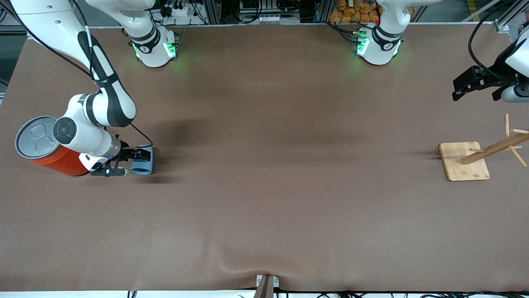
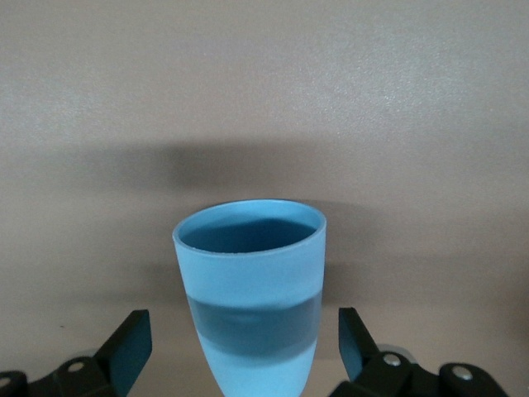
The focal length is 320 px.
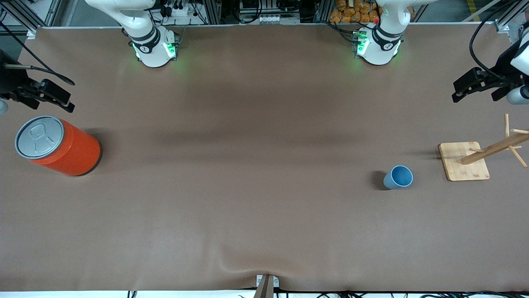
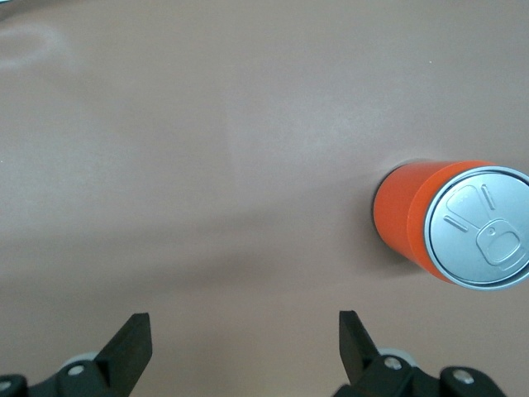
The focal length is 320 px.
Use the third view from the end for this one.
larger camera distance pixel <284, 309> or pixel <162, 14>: Pixel <162, 14>
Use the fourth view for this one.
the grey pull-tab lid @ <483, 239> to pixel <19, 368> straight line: 93 cm
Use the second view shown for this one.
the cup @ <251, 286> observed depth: 15 cm
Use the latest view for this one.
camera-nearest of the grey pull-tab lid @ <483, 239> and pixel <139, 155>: The grey pull-tab lid @ <483, 239>
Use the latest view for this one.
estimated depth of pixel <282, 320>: 66 cm
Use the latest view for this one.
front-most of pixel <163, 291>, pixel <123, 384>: Pixel <123, 384>
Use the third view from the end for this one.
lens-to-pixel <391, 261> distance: 21 cm
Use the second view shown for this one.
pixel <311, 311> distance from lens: 17 cm
